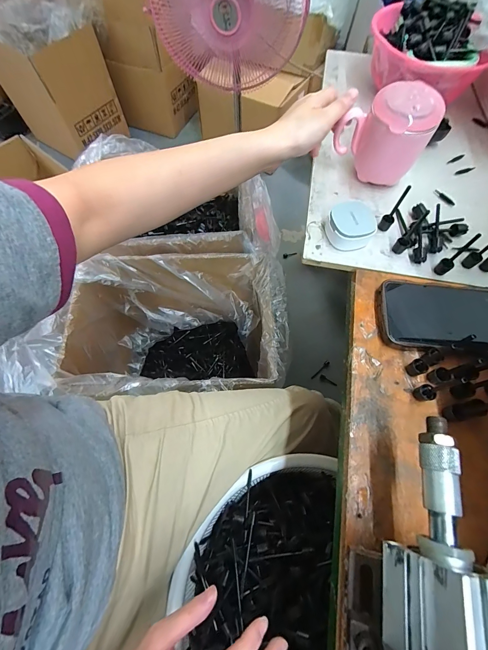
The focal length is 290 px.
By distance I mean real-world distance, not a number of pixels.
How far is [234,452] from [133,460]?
13.1 cm

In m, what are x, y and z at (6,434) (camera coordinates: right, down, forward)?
(-0.169, 0.078, 0.203)

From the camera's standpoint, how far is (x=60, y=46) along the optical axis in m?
1.065

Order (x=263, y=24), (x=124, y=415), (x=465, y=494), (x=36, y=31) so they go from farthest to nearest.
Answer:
(x=36, y=31), (x=263, y=24), (x=124, y=415), (x=465, y=494)

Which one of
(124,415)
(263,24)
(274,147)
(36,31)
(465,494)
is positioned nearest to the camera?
(465,494)

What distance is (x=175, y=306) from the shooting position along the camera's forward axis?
2.736ft

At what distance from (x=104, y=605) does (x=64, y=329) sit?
0.462m

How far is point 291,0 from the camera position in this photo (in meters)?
0.612

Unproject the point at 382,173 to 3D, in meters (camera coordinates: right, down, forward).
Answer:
(0.184, -0.201, 0.379)

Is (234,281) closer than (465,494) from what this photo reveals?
No

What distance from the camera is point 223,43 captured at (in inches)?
25.85

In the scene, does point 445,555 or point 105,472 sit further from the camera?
point 105,472

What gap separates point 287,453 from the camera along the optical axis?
1.412ft

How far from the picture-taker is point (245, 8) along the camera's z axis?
0.586 meters

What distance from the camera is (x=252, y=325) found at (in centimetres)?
77.9

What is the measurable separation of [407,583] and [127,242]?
72.6cm

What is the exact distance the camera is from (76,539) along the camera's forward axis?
9.75 inches

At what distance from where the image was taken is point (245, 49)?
2.185 feet

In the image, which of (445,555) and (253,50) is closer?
(445,555)

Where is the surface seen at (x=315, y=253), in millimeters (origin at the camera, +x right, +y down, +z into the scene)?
(89, -89, 355)

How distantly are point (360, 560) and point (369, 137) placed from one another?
436 mm

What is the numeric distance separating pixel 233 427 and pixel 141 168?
0.338m

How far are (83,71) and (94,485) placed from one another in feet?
5.082
